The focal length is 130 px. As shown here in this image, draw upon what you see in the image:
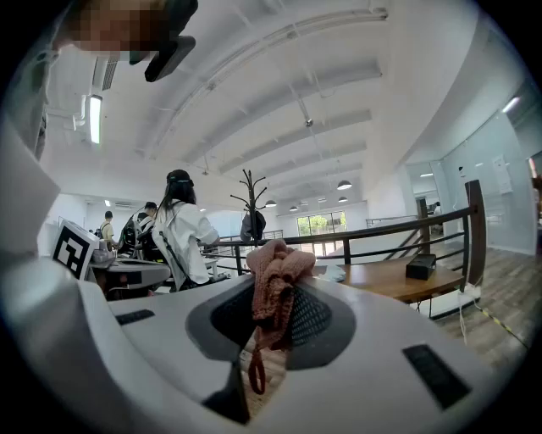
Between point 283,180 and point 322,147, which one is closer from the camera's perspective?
point 322,147

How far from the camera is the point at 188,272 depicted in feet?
2.474

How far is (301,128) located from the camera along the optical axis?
11.036ft

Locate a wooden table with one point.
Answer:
[398,278]

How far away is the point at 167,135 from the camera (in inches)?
90.59

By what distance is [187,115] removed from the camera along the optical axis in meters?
2.140

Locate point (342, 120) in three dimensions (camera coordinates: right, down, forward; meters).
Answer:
(2.014, -2.696, 2.927)

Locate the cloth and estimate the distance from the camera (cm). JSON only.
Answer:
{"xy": [276, 283], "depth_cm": 8.8}

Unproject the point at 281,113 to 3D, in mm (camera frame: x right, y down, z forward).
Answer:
(238, -2561, 2740)

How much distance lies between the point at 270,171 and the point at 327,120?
10.247ft

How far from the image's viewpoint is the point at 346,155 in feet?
14.257

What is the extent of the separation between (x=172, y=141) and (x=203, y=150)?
38.27 inches

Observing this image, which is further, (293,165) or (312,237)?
(293,165)

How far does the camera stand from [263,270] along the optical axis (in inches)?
3.75

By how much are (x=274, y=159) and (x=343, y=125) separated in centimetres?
272.0

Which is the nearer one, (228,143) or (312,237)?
(312,237)

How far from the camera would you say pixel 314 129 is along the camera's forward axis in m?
3.325

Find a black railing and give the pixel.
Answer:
(398,231)

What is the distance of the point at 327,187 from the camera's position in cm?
595.6

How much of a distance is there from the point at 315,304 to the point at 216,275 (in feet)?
7.278
